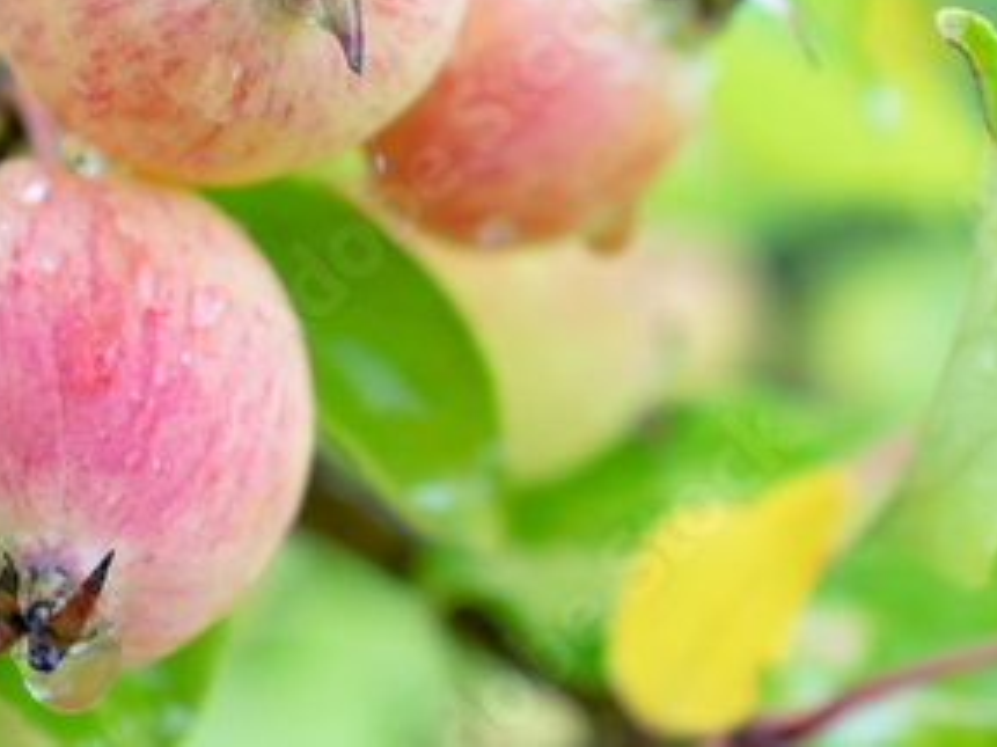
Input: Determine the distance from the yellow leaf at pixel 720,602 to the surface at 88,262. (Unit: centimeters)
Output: ~8.1 cm
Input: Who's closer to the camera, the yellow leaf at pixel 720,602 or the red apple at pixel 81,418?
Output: The red apple
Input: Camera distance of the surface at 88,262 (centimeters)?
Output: ~22.1 cm
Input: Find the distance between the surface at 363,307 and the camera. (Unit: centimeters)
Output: ~26.4 cm
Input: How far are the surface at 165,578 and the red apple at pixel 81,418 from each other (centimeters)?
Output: ~1.4 cm
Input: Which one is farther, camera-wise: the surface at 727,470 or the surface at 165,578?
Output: The surface at 727,470
